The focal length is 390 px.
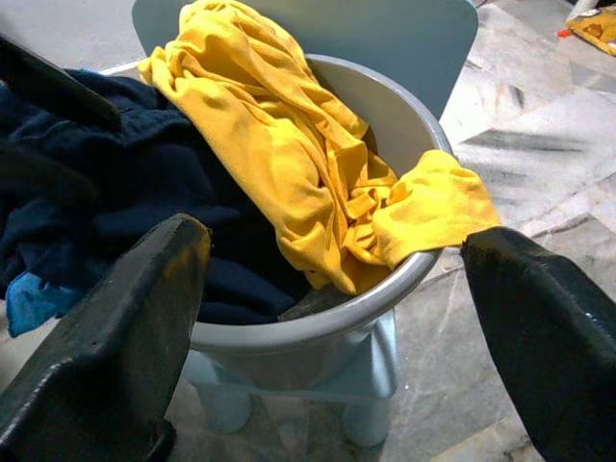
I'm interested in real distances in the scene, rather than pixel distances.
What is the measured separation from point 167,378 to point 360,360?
493 mm

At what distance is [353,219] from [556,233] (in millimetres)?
832

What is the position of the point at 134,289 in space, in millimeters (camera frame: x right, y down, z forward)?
(-29, 10, 66)

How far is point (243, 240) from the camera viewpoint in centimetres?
27.7

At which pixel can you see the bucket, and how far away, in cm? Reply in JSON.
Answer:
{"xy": [423, 135], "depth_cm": 35.4}

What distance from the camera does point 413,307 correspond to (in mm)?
858

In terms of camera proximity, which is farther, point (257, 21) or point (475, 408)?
point (475, 408)

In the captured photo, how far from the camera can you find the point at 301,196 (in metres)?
0.295

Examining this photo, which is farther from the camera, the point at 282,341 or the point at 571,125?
the point at 571,125

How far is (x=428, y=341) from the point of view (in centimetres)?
81.5

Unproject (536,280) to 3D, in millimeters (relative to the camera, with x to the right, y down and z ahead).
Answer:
(42, 9, 71)

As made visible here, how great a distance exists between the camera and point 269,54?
1.149 ft

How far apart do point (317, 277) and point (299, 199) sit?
0.063 meters

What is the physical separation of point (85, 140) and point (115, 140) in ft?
0.052

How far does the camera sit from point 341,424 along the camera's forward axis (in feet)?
2.382

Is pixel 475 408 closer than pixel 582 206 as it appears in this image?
Yes

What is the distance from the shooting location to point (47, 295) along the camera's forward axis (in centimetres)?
22.6

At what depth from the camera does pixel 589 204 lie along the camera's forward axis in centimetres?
101.3
